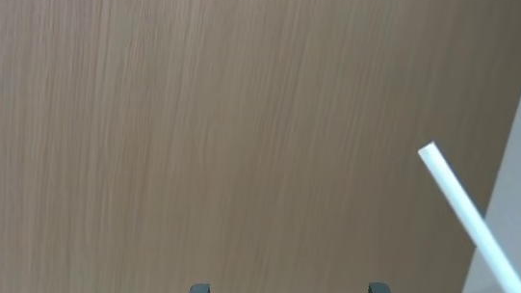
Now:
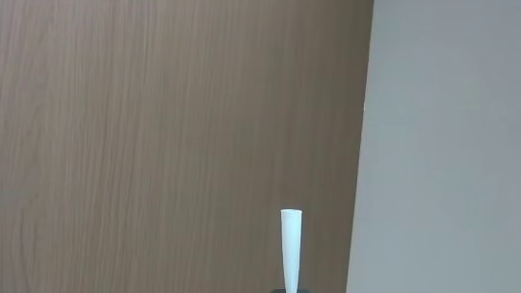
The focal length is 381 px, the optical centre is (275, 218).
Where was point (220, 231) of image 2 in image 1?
[360, 163]
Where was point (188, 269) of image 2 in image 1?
[328, 193]
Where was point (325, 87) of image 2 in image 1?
[494, 22]
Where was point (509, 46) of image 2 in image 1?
out of view
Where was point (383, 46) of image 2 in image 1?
out of view
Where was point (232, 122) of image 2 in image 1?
[388, 55]
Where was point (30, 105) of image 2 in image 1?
[223, 26]
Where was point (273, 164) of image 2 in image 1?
[422, 103]
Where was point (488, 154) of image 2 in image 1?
out of view
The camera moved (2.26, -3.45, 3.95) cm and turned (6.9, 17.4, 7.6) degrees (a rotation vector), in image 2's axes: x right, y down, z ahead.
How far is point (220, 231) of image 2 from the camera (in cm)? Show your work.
In image 1: (360, 163)
Lens distortion: small
With the camera's turn undone = (360, 163) rotated by (-6.9, -17.4, -7.6) degrees = (238, 207)
Disparity in y = 207 − 231 = -24 px
Pixels from centre = 207 − 218 = -11 px
Depth = (focal length × move down − pixels from centre × move ahead) ÷ disparity = (381 × (-3.45) − (-11) × 3.95) ÷ (-24) = (-1314.45 − (-43.45)) ÷ (-24) = -1271 ÷ (-24) = 53.0 cm
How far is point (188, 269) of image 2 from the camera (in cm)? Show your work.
In image 1: (328, 193)
Lens distortion: small
With the camera's turn undone = (328, 193) rotated by (-6.9, -17.4, -7.6) degrees = (211, 240)
Disparity in y = 240 − 269 = -29 px
Pixels from centre = 240 − 218 = 22 px
Depth = (focal length × move down − pixels from centre × move ahead) ÷ disparity = (381 × (-3.45) − 22 × 3.95) ÷ (-29) = (-1314.45 − 86.9) ÷ (-29) = -1401.35 ÷ (-29) = 48.3 cm
